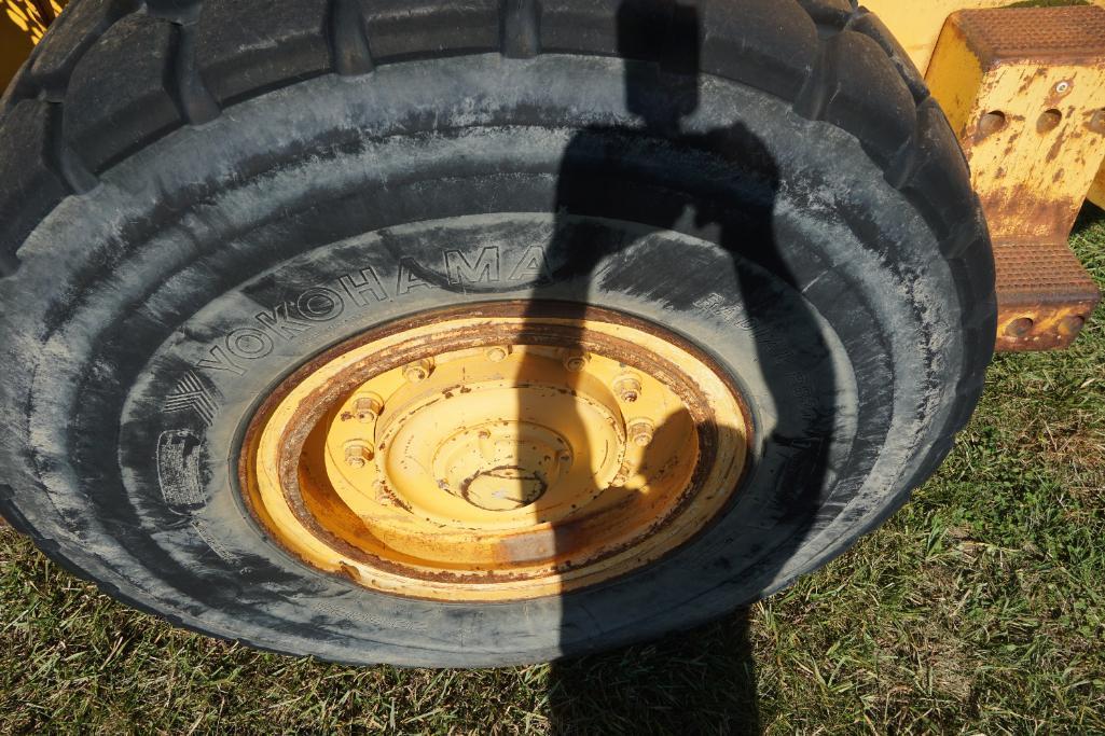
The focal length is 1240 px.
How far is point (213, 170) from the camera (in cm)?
136.8
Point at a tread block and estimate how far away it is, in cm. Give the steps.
Position in the image: (123, 92)
Edges: (87, 167), (157, 18)
Size in pixels = sqrt((157 - 87)^2 + (167 - 18)^2) = 165 px
Physical size ≈ 18.0 cm
Distance = focal length * physical size / size in pixels = 1240 * 18.0 / 165 = 135.3 cm
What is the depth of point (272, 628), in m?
1.951
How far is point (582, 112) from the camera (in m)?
1.374
